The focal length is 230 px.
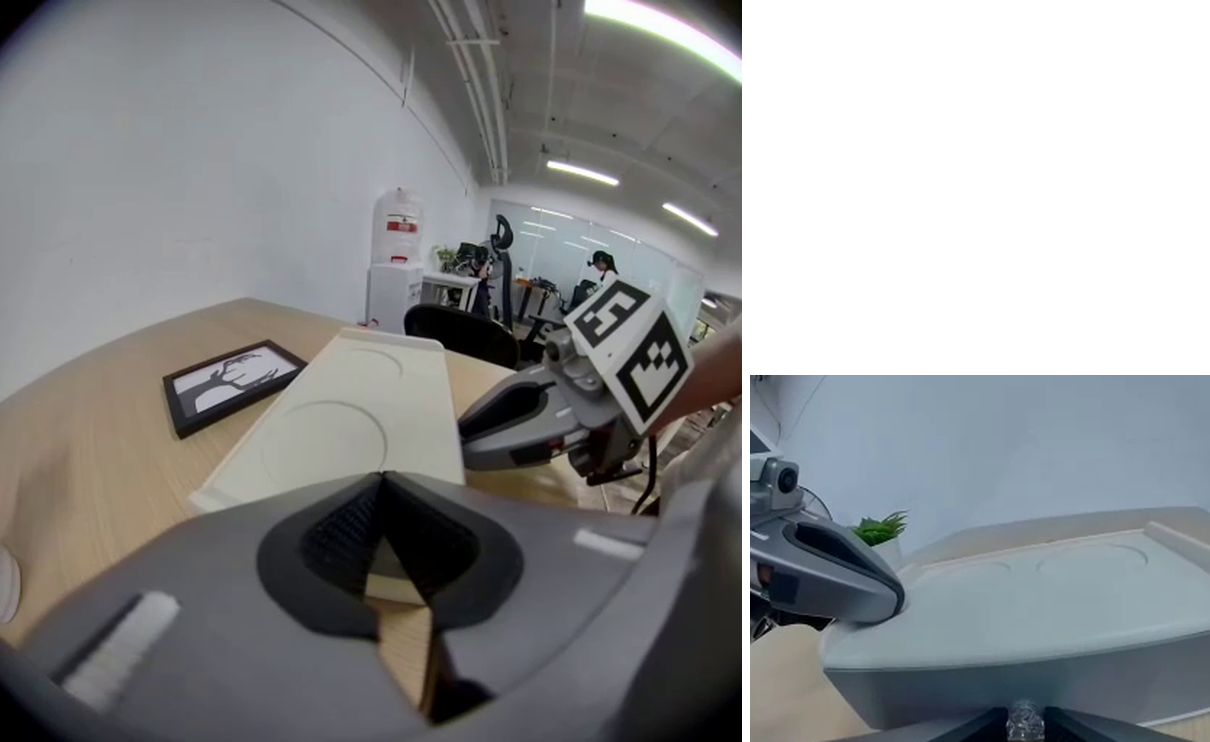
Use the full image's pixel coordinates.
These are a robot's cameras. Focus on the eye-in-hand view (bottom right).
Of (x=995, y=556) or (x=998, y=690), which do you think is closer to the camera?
(x=998, y=690)

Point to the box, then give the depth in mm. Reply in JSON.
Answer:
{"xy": [1059, 614], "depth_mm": 101}

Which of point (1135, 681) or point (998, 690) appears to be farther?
point (998, 690)

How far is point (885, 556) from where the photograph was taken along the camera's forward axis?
474mm

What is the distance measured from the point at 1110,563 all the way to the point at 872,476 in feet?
4.953

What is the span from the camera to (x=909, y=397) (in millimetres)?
1047

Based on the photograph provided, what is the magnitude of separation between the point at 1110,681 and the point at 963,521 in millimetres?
1058

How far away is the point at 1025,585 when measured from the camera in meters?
0.144

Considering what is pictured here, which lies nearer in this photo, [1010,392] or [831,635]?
[831,635]

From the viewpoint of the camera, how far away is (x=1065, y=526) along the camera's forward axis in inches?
24.16

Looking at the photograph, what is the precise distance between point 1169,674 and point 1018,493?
0.897 meters

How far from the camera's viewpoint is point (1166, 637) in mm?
68

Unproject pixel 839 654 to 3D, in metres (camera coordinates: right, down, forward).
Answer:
(-0.086, 0.053, 0.125)

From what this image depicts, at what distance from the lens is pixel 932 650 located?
0.343 feet

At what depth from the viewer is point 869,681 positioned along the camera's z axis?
0.114 m

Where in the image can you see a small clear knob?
[1022, 718]

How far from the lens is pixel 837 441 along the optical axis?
1.469 metres

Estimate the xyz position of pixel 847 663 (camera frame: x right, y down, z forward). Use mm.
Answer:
(-78, 56, 118)

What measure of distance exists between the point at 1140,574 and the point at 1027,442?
0.843 meters
